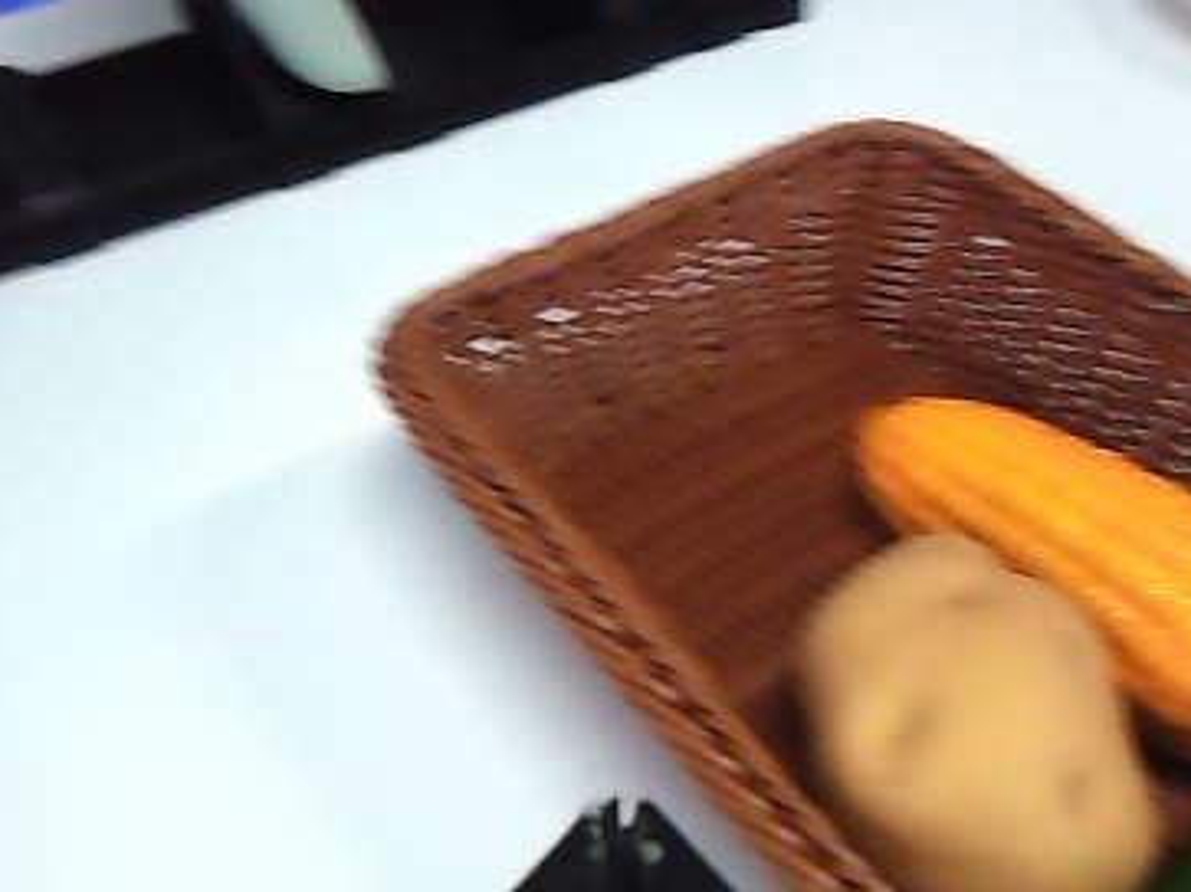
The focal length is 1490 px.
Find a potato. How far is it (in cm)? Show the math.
Pixel: (979, 765)
Edge pixels: (834, 796), (1113, 689)
Apparent span = √((1113 − 834)² + (796 − 689)²) = 299 px
Real span ≈ 6.1 cm
Depth = focal length × real span / apparent span = 1490 × 6.1 / 299 = 30.4 cm
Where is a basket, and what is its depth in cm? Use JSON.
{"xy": [638, 395], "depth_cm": 45.2}
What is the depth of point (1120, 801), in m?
0.287
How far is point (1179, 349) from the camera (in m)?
0.395
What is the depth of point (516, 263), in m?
0.419
